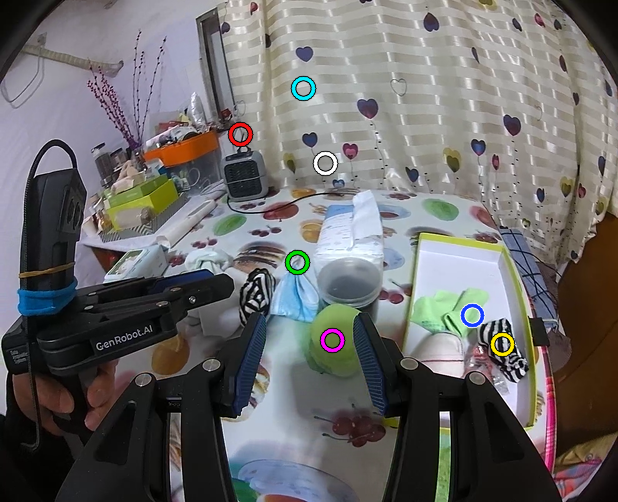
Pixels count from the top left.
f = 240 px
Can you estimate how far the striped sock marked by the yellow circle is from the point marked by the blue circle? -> 6.5 cm
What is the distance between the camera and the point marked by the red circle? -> 76.1 cm
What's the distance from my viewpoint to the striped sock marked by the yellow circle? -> 15.4 cm
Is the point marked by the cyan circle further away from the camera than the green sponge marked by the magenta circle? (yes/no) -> yes
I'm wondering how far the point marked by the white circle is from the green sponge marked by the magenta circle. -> 60.0 cm
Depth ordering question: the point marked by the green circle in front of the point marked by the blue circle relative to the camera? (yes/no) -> no
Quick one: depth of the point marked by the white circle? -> 67.5 cm
